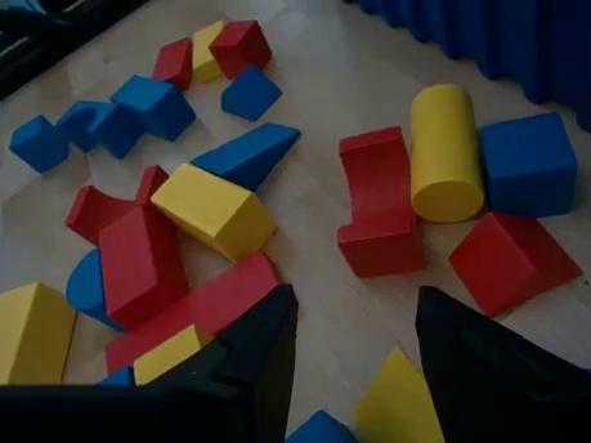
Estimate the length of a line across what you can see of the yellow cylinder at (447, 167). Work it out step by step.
Physical span ≈ 6.6 cm
Edges: (447, 84), (447, 223)
Apparent span = 223 − 84 = 139 px
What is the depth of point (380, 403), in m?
0.14
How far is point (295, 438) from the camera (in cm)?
13.0
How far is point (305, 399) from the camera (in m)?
0.17
